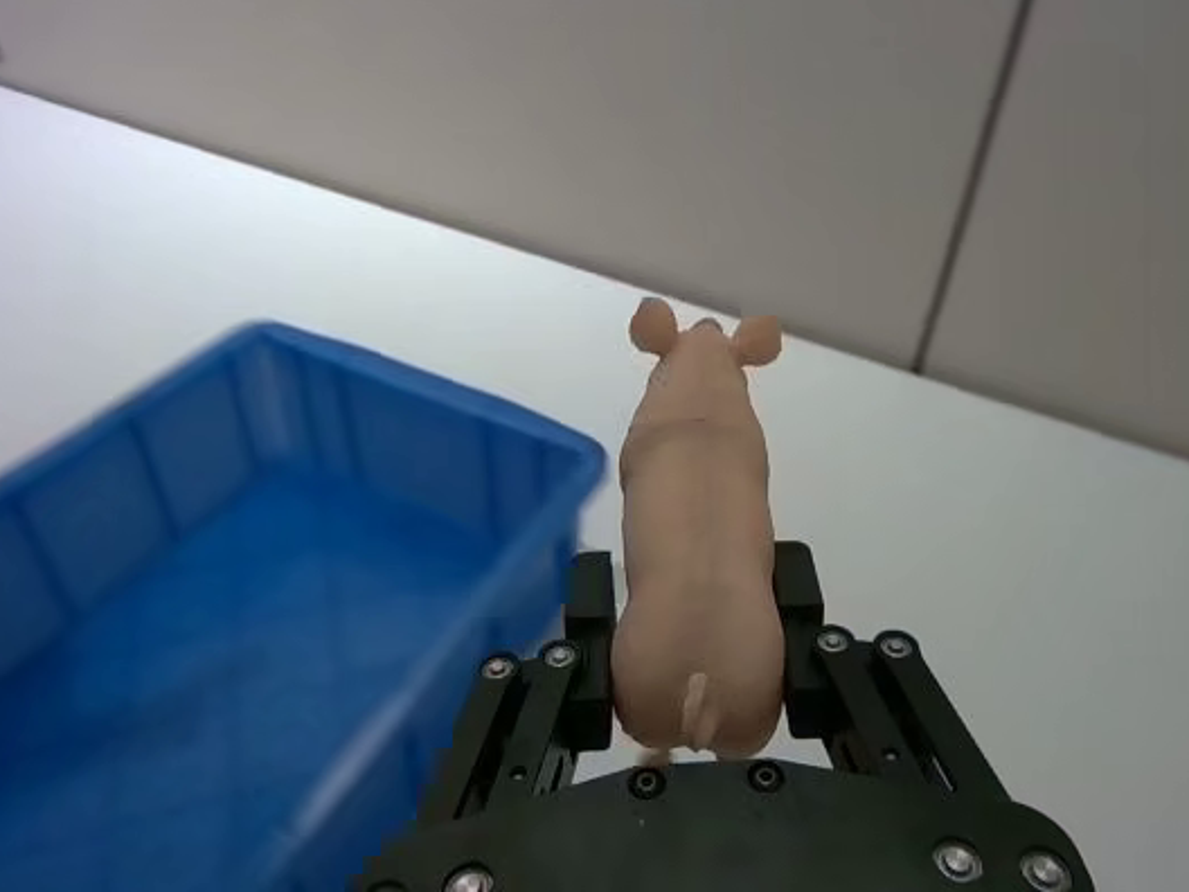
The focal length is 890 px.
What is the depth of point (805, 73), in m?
0.46
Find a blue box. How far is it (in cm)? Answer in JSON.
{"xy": [230, 604], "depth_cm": 34.4}
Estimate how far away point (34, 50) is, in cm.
71.2
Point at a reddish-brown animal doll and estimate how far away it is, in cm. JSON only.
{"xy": [701, 634], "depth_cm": 14.5}
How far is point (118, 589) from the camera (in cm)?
34.4
